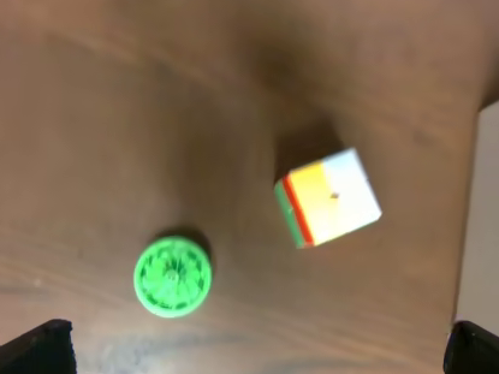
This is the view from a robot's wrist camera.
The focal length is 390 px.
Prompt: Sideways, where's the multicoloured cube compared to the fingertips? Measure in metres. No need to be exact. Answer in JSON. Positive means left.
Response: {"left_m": -0.05}

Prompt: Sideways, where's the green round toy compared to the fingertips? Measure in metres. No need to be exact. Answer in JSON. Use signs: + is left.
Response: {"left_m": 0.05}

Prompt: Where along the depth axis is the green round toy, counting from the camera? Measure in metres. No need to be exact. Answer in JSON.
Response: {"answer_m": 0.26}

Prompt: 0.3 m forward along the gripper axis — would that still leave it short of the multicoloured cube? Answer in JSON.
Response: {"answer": false}

